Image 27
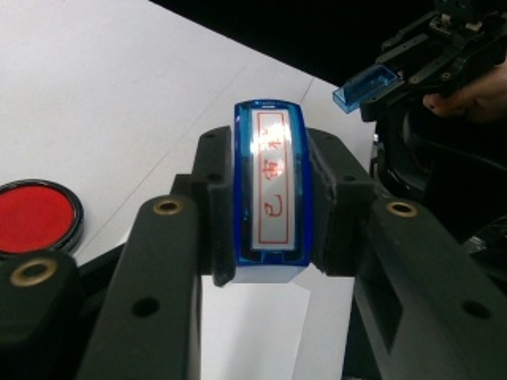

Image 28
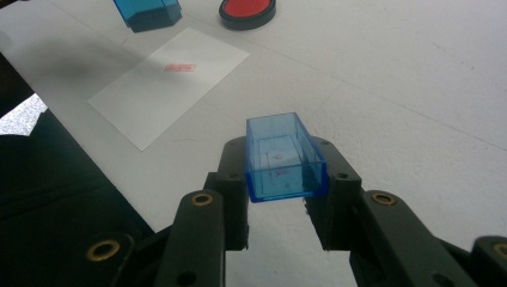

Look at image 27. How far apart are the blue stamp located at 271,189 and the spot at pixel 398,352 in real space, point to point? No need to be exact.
50 millimeters.
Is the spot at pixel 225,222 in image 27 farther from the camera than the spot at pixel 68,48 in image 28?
No.
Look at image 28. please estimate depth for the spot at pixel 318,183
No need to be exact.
79 millimeters.
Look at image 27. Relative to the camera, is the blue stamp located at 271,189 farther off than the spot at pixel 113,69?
No.
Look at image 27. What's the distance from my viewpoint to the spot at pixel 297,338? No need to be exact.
245 millimeters.
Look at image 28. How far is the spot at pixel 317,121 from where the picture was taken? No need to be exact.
217 millimeters.
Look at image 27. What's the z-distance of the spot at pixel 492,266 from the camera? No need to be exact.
75 millimeters.
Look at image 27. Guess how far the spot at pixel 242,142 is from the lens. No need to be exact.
103 millimeters.
